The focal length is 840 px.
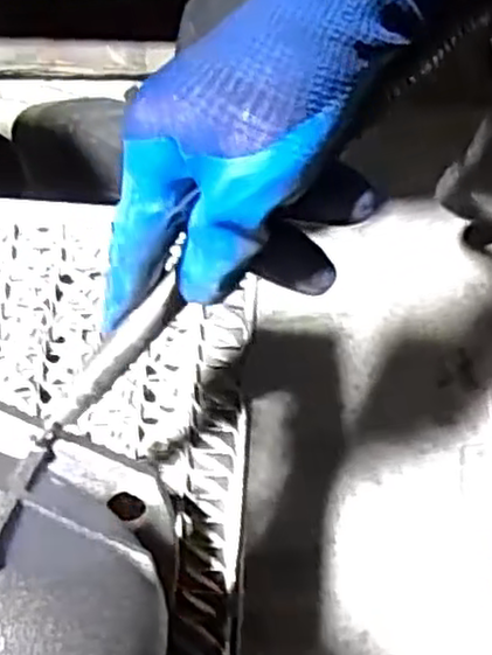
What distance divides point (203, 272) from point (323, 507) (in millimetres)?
376

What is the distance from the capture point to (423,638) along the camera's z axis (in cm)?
60.9

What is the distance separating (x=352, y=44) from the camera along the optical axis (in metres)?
0.275

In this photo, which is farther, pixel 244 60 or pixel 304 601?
pixel 304 601

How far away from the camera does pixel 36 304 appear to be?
1.546ft

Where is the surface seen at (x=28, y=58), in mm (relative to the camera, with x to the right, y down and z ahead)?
(-196, -242, 748)

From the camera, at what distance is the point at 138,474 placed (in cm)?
37.1

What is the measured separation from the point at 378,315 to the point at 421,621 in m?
0.239

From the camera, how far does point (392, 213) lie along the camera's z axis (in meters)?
0.754

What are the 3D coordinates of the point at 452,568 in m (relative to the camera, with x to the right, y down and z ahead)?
(0.147, 0.173, 0.620)

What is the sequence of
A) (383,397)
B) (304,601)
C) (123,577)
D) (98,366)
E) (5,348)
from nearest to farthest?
(123,577)
(98,366)
(5,348)
(304,601)
(383,397)

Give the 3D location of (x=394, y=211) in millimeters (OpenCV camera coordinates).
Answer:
(127, -100, 754)

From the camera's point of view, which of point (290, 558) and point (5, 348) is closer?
point (5, 348)

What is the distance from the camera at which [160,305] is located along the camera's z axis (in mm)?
338

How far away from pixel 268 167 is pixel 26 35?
54.1cm

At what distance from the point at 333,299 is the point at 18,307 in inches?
12.29

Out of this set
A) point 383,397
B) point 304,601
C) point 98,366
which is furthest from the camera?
point 383,397

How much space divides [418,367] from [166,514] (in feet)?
1.210

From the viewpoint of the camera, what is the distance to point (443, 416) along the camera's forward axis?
68.4cm

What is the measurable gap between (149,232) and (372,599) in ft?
1.321

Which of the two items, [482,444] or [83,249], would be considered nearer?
[83,249]

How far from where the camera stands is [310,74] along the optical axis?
0.275 m

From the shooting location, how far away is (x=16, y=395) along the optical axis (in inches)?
17.67
